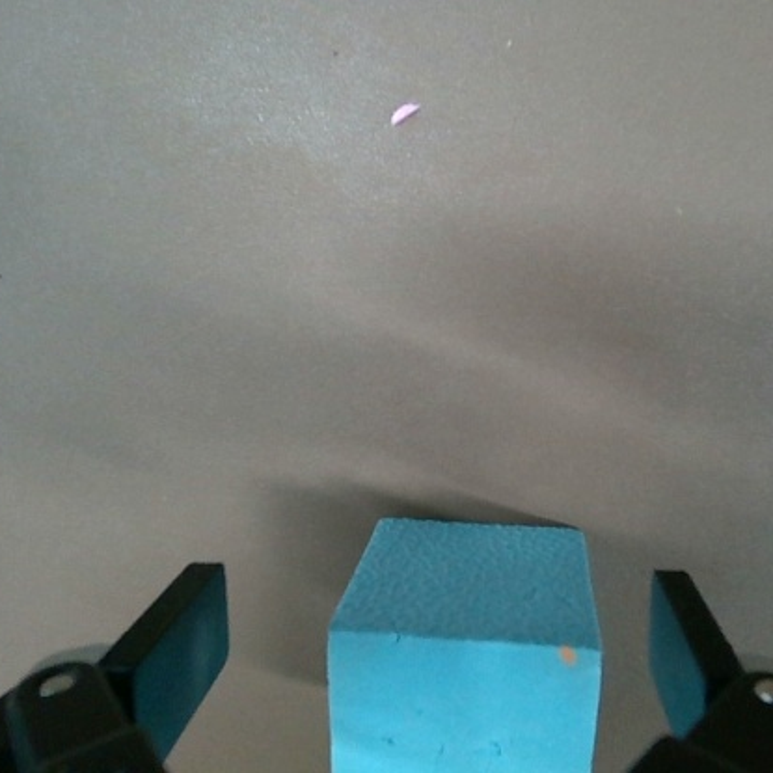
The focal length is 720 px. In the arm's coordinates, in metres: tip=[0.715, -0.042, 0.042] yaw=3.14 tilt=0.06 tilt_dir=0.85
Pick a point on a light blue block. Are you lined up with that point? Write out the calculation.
Light blue block: at (464, 628)
Where the gripper would land: (439, 606)
Error right in the picture ≈ 0.006 m
Error up in the picture ≈ -0.001 m
Picture right, in the arm's axes = (cos(yaw), sin(yaw)) = (cos(3.14), sin(3.14)) = (-1.000, 0.002)
Picture up, in the arm's axes = (-sin(yaw), cos(yaw)) = (-0.002, -1.000)
Move = error right × picture right + error up × picture up = 0.006 × (-1.000, 0.002) + (-0.001) × (-0.002, -1.000) = (-0.006, 0.001) m
Goal = tip + move = (0.715, -0.042) + (-0.006, 0.001) = (0.709, -0.041) m
Distance to move = √((-0.006)² + 0.001²) = 0.006 m
Lined up (within 0.02 m)? 0.006 < 0.02, so yes
